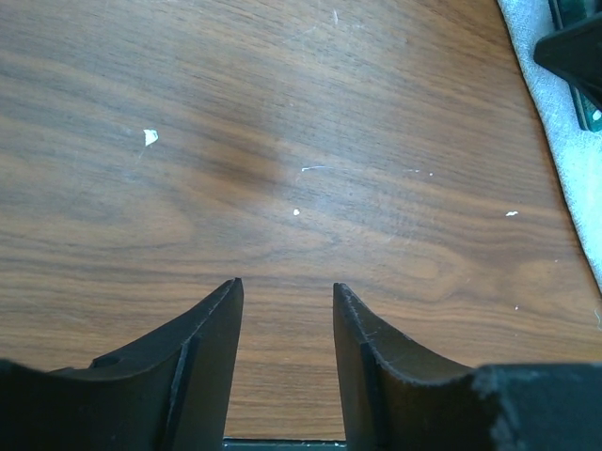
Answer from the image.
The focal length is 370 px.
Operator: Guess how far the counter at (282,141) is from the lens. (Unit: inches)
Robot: It's about 7.8 in away.
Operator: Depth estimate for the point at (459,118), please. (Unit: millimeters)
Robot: 214 mm from the camera.
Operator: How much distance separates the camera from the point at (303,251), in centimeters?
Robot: Close to 22.9 cm.
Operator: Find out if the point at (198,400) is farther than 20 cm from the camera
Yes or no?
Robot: no
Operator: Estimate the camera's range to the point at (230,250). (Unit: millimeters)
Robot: It's 218 mm away.
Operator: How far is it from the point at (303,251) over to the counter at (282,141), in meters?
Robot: 0.069 m
